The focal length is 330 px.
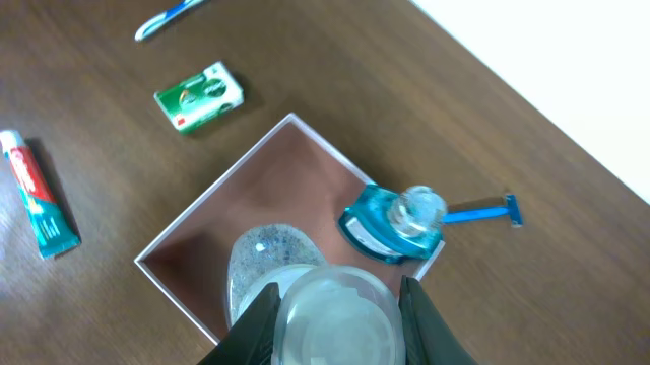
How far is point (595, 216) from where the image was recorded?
0.436 meters

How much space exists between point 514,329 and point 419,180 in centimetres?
20.3

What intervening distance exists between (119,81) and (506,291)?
53.9cm

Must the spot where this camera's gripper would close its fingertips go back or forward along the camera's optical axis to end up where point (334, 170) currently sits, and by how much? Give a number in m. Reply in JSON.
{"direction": "forward", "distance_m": 0.263}

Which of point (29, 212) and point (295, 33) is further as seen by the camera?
point (295, 33)

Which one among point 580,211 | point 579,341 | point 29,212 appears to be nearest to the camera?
point 29,212

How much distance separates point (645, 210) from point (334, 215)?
433mm

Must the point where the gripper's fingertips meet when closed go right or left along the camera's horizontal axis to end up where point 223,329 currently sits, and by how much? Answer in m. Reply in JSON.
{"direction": "left", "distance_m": 0.100}

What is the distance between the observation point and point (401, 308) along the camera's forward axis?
0.079 meters

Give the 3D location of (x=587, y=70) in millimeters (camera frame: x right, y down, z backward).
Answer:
(325, -137, -399)

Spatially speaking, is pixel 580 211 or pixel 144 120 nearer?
pixel 144 120

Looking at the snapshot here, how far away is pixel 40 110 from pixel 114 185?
0.132 metres

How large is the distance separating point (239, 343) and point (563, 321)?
465 millimetres

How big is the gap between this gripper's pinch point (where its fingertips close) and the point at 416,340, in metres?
0.035

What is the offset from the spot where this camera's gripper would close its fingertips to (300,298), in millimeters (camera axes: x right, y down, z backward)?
(-5, -5, 11)

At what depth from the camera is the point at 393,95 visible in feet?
1.485

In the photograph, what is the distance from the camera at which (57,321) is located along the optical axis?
1.066 feet

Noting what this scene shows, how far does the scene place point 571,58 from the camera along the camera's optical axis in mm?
403

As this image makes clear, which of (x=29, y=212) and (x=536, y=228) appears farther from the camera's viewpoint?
(x=536, y=228)

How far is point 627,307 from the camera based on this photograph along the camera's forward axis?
40.4cm

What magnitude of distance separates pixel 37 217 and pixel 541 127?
635mm

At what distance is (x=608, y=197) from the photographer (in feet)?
1.467

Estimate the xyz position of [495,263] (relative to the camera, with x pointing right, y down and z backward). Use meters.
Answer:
(0.211, 0.099, -0.399)

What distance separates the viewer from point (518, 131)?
46.1 centimetres

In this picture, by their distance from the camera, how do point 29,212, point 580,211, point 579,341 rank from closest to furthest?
1. point 29,212
2. point 579,341
3. point 580,211

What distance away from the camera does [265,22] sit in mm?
462

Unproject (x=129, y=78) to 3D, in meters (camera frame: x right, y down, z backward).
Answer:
(-0.242, -0.130, -0.411)
